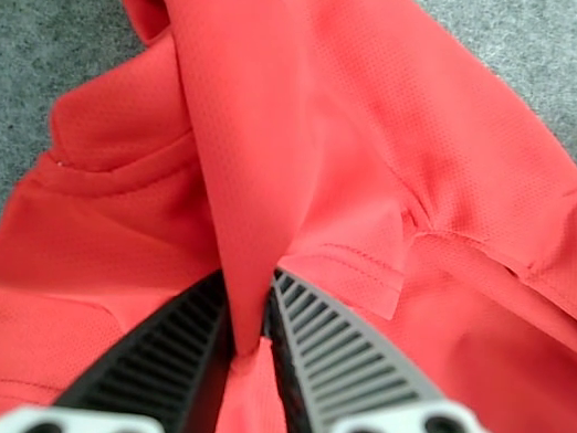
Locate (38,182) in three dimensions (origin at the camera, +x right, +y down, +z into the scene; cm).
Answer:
(-8.0, -1.1, 15.7)

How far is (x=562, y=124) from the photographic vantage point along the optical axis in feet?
0.639

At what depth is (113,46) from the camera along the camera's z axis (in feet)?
0.554

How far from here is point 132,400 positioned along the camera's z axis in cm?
8.5

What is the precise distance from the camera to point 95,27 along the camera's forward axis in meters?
0.167

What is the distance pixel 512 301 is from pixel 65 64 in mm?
181

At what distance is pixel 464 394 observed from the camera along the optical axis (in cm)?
19.9

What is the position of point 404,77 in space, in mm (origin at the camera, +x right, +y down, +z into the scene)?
(37, -45, 162)

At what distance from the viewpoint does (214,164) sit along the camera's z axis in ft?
0.438

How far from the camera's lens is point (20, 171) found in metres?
0.169

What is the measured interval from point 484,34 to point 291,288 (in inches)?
5.01

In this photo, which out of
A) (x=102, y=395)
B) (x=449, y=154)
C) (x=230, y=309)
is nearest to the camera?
(x=102, y=395)

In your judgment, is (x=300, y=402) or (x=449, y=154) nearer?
(x=300, y=402)

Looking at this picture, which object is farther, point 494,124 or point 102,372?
point 494,124

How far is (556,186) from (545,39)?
0.055 m

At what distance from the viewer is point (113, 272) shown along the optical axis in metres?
0.157

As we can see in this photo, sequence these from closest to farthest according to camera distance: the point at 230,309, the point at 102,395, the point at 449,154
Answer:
1. the point at 102,395
2. the point at 230,309
3. the point at 449,154

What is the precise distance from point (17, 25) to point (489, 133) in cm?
16.4

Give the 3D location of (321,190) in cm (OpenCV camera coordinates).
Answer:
(1.1, -0.9, 16.4)

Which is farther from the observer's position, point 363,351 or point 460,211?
point 460,211

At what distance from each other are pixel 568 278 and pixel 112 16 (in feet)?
0.609

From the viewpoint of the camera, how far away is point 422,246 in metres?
0.186
